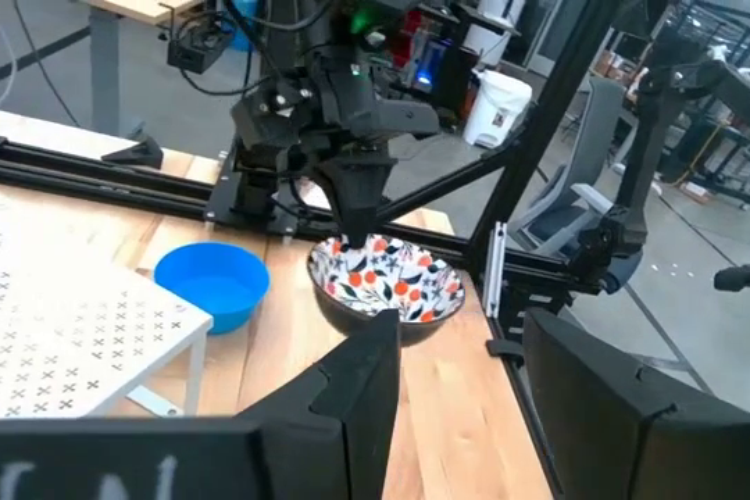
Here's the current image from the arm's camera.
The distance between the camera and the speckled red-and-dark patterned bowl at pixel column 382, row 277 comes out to 38 centimetres.
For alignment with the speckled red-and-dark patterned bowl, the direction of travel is left.
